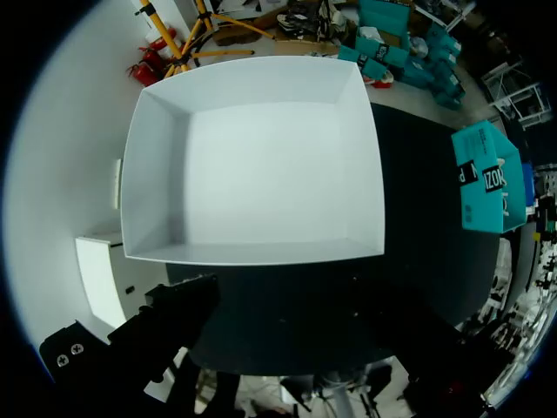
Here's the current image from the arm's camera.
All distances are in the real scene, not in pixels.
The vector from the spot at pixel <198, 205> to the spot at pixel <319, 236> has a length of 247 millimetres.
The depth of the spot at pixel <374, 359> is 349 millimetres.
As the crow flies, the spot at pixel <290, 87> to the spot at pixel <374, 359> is 694 millimetres.
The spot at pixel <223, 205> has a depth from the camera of 343 millimetres.
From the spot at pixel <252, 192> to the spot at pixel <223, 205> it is 64 millimetres.
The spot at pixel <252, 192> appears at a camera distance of 343 millimetres.
